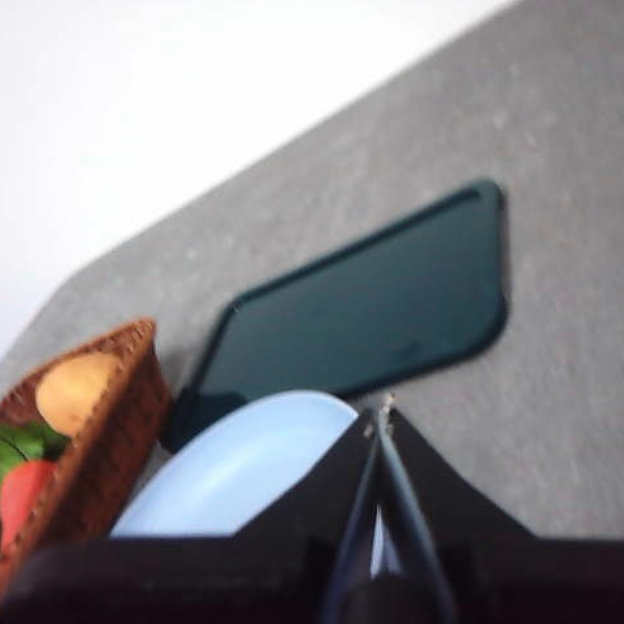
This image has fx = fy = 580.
<question>What side-to-side motion aligns the claw with the yellow-brown potato? Tell me briefly.</question>
<answer>That's 22.1 centimetres left.</answer>
<question>Ignoring left-right and up-down, how far ahead of the fingers along the approach axis is the yellow-brown potato? Tell me briefly.</question>
<answer>26.9 centimetres forward.</answer>
